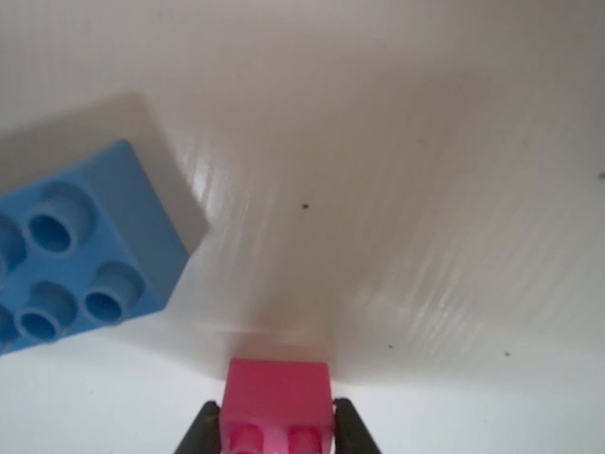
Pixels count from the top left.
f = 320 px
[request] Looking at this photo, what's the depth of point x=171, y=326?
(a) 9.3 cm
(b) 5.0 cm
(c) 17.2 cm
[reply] a
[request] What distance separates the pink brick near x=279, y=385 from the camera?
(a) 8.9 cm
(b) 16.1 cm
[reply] a
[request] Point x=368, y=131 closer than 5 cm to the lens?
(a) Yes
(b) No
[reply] b
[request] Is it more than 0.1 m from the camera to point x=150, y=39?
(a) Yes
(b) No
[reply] b
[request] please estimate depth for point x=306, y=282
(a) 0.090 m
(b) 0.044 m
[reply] a
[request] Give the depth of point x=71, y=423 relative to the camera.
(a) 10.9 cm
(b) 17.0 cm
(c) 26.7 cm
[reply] a
